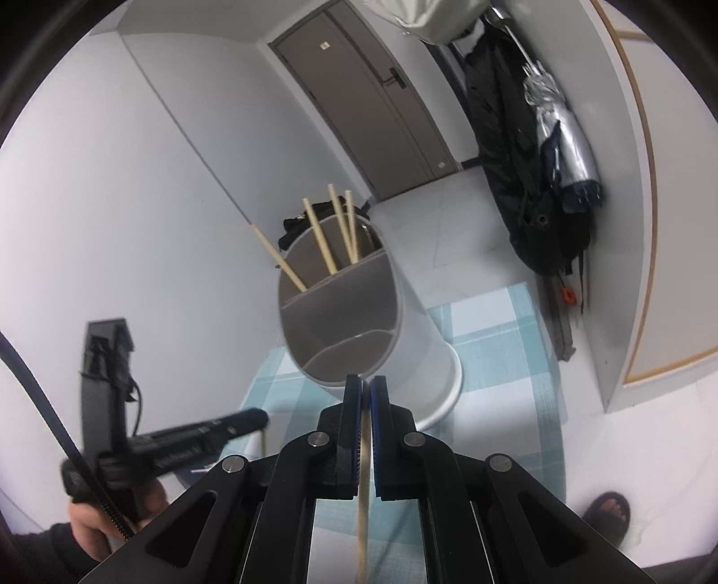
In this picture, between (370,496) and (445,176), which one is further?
(445,176)

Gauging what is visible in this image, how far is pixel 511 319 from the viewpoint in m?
0.268

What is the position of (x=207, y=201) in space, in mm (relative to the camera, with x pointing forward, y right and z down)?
(1108, -772, -543)

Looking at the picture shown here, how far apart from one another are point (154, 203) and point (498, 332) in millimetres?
1304

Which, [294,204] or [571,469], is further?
[294,204]

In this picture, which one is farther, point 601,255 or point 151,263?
point 151,263

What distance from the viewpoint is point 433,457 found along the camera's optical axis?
0.069 metres

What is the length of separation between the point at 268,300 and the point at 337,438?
4.378 ft

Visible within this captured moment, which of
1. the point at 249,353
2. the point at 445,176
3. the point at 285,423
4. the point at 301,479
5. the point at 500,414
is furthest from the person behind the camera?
the point at 445,176

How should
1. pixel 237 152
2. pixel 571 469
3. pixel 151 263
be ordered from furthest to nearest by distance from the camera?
pixel 237 152, pixel 151 263, pixel 571 469

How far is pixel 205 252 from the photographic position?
3.508 feet

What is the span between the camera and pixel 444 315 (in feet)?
1.081

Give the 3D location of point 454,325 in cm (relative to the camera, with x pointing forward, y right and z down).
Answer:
(31.0, 10.2, 1.4)

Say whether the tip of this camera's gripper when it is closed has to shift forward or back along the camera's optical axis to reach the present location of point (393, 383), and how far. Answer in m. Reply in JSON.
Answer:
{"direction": "forward", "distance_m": 0.063}

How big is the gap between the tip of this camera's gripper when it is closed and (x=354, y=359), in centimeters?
7.3

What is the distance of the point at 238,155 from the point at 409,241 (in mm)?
1149

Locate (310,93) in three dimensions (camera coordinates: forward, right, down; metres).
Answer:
(1.891, -0.508, -1.996)

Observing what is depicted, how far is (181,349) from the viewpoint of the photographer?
2.953 ft

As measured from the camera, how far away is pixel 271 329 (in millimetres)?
1304

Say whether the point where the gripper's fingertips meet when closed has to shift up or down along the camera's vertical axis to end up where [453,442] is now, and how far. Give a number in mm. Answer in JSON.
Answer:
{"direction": "down", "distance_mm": 74}

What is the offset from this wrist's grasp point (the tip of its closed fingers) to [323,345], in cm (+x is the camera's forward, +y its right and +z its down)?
(10.6, -3.8, -0.9)

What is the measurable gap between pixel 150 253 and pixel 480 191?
1865mm

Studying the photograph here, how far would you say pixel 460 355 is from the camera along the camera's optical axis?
27.5 centimetres

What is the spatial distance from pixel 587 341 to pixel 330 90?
258.2cm

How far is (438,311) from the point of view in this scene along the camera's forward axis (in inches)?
13.45

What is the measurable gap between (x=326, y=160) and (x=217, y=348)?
183.2 centimetres

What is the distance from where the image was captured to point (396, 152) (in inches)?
85.60
